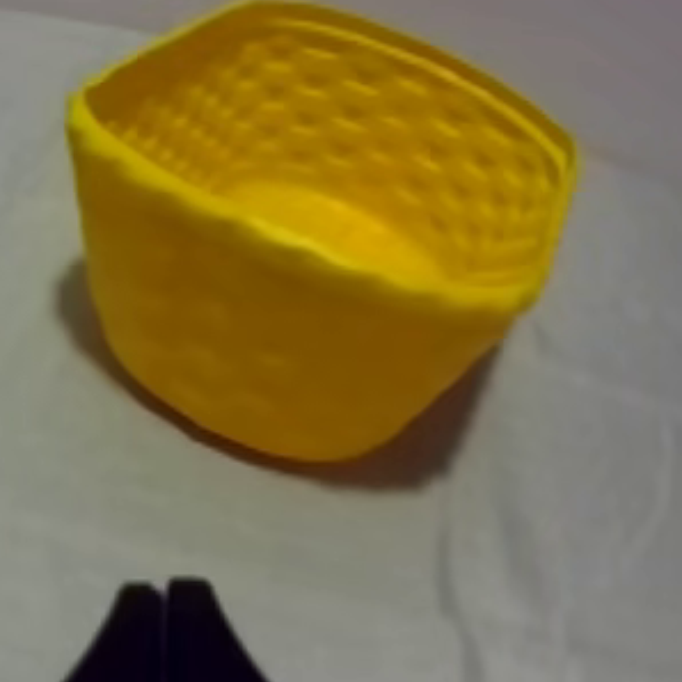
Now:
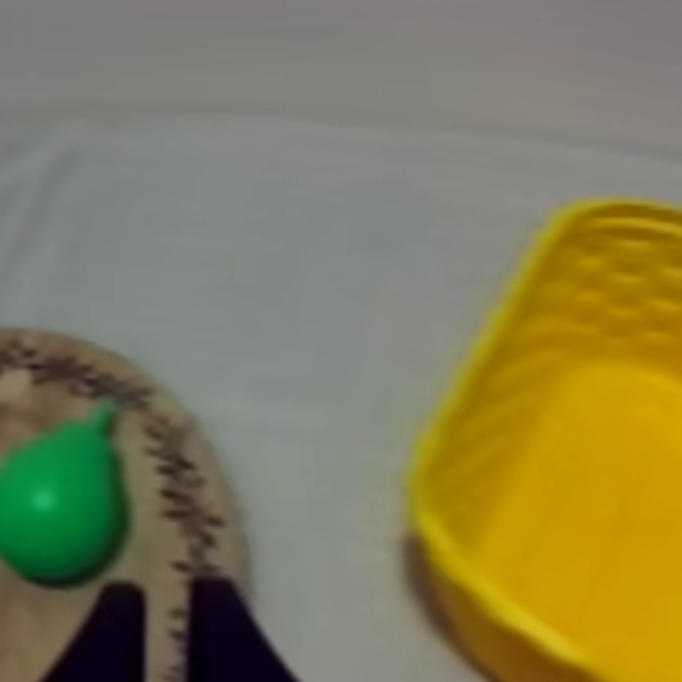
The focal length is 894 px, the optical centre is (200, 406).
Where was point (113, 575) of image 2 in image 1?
out of view
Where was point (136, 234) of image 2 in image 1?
out of view
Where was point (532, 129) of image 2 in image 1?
hidden
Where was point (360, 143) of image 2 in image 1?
[81, 33]
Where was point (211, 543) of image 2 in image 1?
out of view
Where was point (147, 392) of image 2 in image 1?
out of view
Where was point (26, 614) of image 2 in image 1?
out of view
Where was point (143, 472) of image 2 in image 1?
out of view
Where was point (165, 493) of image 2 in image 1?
out of view
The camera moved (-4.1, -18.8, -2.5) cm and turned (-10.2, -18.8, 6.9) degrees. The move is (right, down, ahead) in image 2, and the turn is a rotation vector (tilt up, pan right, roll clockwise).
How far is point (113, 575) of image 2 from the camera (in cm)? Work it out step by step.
Same point in image 1: out of view, so can't triangulate
Depth by eye ≈ 41.2 cm
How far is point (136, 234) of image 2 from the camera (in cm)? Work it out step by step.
Same point in image 1: out of view, so can't triangulate
Depth by eye ≈ 53.6 cm
